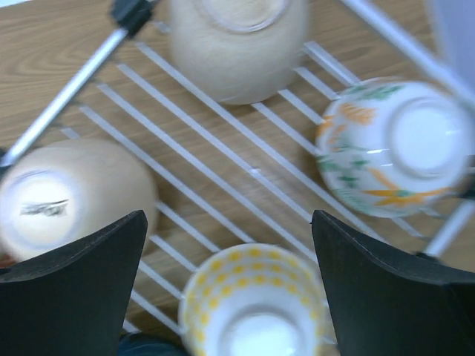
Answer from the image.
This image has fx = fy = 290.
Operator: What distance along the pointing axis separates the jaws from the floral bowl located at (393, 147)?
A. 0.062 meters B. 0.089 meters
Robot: A.
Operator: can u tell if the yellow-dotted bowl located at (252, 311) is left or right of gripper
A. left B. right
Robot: B.
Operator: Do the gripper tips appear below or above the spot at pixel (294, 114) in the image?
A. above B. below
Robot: B.
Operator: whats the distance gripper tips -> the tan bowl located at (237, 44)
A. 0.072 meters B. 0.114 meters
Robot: B.
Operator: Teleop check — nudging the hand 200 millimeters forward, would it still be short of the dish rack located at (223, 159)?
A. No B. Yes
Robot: A.
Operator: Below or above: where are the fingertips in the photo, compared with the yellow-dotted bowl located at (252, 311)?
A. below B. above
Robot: B.
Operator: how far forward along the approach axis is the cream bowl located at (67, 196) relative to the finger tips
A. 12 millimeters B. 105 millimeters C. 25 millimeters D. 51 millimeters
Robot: C.
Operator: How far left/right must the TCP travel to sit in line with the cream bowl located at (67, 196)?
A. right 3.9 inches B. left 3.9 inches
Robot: B.
